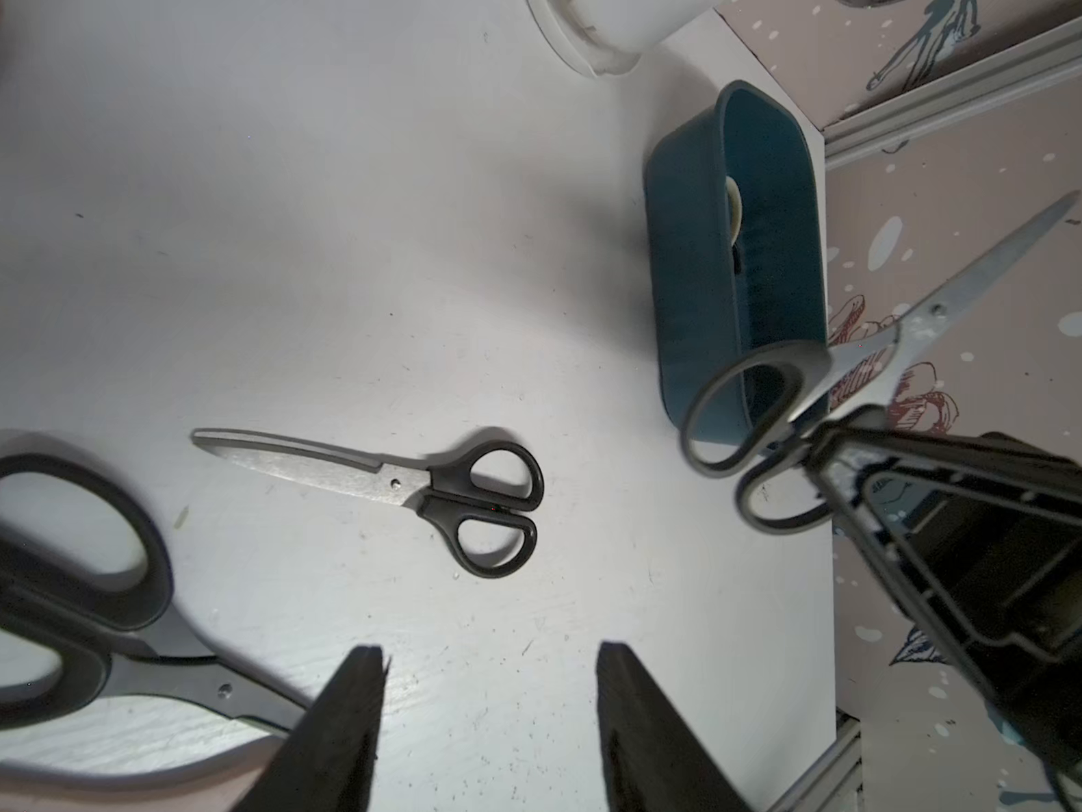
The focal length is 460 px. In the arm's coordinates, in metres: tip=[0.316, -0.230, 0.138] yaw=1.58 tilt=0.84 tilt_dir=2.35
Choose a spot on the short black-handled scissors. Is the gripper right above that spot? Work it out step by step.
Short black-handled scissors: at (439, 491)
Spot straight below the gripper: (304, 550)
Error right in the image ≈ 0.060 m
Error up in the image ≈ 0.019 m
Image right, in the arm's axes = (cos(yaw), sin(yaw)) = (cos(1.58), sin(1.58)) = (-0.009, 1.000)
Image up, in the arm's axes = (-sin(yaw), cos(yaw)) = (-1.000, -0.009)
Move = error right · image right + error up · image up = 0.060 · (-0.009, 1.000) + 0.019 · (-1.000, -0.009) = (-0.020, 0.060) m
Target = tip + move = (0.316, -0.230) + (-0.020, 0.060) = (0.296, -0.170) m
Distance to move = √((-0.020)² + 0.060²) = 0.063 m
Lined up (within 0.02 m)? 0.063 ≥ 0.02, so no
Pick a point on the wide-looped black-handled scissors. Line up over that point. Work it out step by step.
Wide-looped black-handled scissors: at (124, 642)
Spot straight below the gripper: (304, 550)
Error right in the image ≈ -0.059 m
Error up in the image ≈ -0.019 m
Image right, in the arm's axes = (cos(yaw), sin(yaw)) = (cos(1.58), sin(1.58)) = (-0.009, 1.000)
Image up, in the arm's axes = (-sin(yaw), cos(yaw)) = (-1.000, -0.009)
Move = error right · image right + error up · image up = -0.059 · (-0.009, 1.000) + (-0.019) · (-1.000, -0.009) = (0.020, -0.059) m
Target = tip + move = (0.316, -0.230) + (0.020, -0.059) = (0.336, -0.289) m
Distance to move = √(0.020² + (-0.059)²) = 0.062 m
Lined up before the move (within 0.02 m)? 0.062 ≥ 0.02, so no
